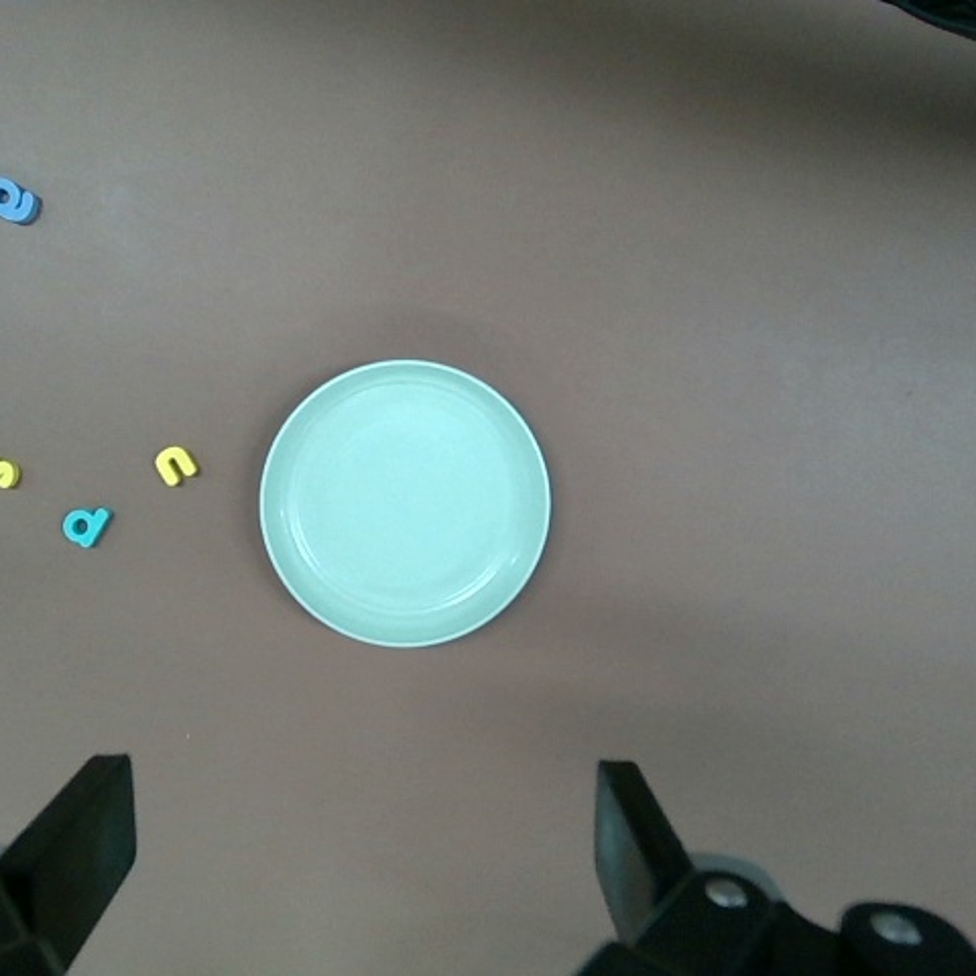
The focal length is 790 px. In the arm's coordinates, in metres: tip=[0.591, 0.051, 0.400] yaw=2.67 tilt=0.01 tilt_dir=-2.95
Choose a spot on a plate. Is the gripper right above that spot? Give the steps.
Plate: at (403, 482)
Going straight down, the gripper lands at: (397, 515)
Error right in the image ≈ 0.005 m
Error up in the image ≈ 0.023 m
Image right, in the arm's axes = (cos(yaw), sin(yaw)) = (cos(2.67), sin(2.67)) = (-0.891, 0.454)
Image up, in the arm's axes = (-sin(yaw), cos(yaw)) = (-0.454, -0.891)
Move = error right × image right + error up × image up = 0.005 × (-0.891, 0.454) + 0.023 × (-0.454, -0.891) = (-0.015, -0.018) m
Goal = tip + move = (0.591, 0.051) + (-0.015, -0.018) = (0.576, 0.033) m
Length of the move = √((-0.015)² + (-0.018)²) = 0.023 m
Lined up (within 0.02 m)? 0.023 ≥ 0.02, so no
